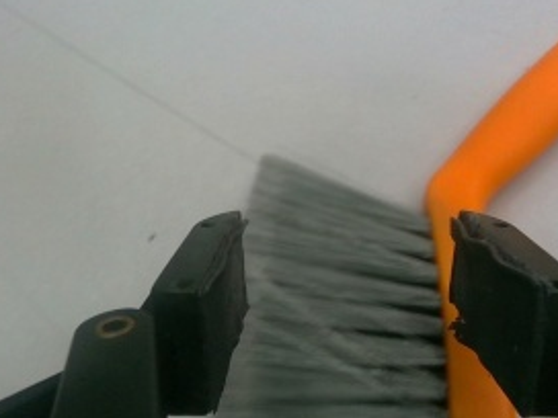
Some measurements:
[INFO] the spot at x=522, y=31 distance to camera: 184 millimetres
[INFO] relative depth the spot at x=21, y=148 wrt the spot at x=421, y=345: 88 millimetres
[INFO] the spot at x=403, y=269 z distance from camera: 136 millimetres
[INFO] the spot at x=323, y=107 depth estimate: 185 millimetres
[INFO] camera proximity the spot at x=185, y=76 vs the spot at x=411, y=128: the spot at x=411, y=128
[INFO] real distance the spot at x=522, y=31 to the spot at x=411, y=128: 69 millimetres
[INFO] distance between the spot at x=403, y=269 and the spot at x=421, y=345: 25 millimetres
